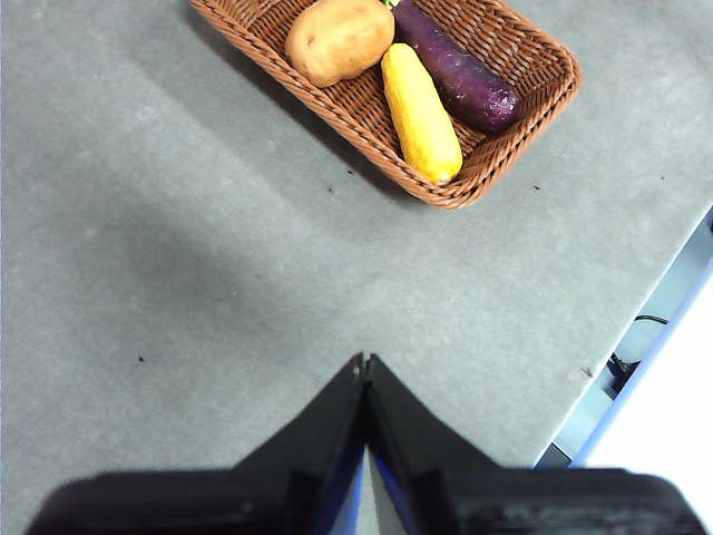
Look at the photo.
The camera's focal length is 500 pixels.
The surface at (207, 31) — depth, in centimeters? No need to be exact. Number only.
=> 46
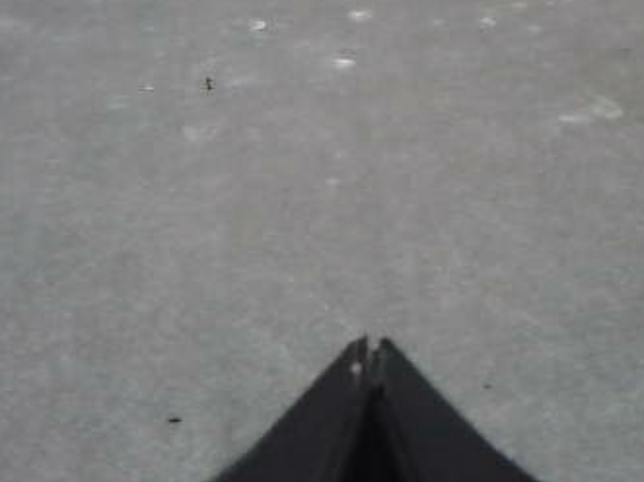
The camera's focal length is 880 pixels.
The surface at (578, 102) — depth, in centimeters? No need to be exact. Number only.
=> 43
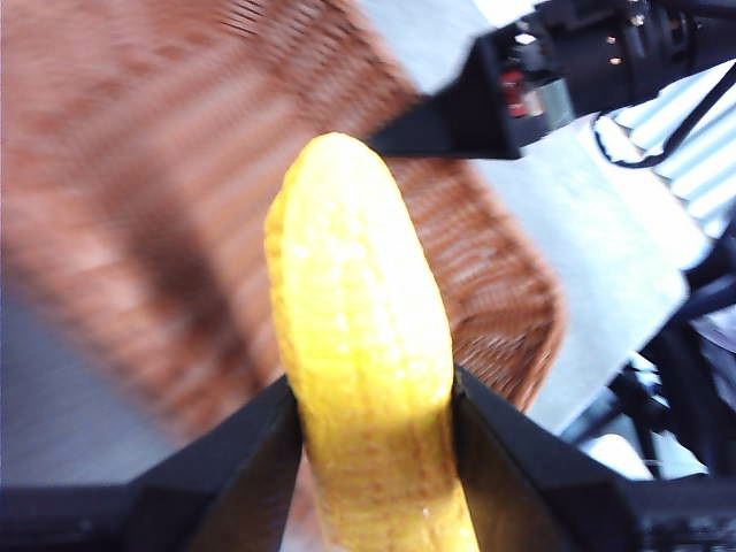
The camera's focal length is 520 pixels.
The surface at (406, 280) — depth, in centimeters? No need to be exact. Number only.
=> 10
